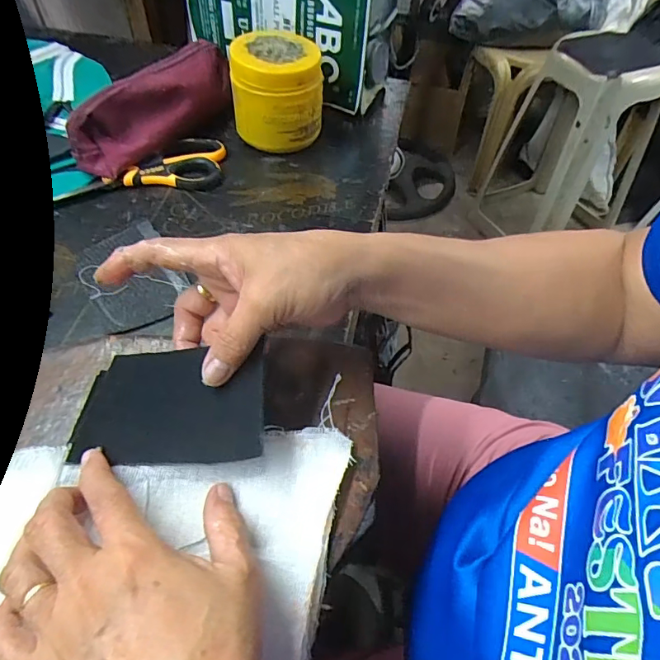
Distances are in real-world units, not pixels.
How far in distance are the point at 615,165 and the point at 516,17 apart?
1.921 feet

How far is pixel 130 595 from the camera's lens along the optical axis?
19.7 cm

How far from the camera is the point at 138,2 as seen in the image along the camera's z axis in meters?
1.31

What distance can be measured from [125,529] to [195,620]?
56 millimetres

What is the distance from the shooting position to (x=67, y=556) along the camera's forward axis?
0.21 meters

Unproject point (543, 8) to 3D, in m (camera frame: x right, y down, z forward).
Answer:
(0.580, -0.873, 1.303)

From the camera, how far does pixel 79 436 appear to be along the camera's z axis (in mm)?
282

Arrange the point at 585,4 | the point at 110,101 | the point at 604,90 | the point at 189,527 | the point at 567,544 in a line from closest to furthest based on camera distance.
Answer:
the point at 567,544 → the point at 189,527 → the point at 110,101 → the point at 604,90 → the point at 585,4

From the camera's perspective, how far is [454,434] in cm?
45.1

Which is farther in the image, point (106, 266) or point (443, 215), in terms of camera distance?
point (443, 215)

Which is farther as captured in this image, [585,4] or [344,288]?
[585,4]

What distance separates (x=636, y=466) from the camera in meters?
0.20

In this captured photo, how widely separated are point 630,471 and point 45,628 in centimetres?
25.3

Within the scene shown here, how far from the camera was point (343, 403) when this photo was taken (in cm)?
31.8

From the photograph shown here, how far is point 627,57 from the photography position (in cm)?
117.0

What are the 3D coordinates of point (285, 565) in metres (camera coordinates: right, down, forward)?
(-0.023, 0.121, 0.247)

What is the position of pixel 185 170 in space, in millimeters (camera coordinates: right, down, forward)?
(-150, -165, 497)

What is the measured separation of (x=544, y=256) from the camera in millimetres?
312

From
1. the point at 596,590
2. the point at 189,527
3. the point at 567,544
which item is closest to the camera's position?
the point at 596,590

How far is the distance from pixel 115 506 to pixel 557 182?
1.35 m

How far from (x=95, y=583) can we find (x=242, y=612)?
0.207 ft

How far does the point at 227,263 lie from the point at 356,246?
0.07m

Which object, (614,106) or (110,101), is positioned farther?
(614,106)
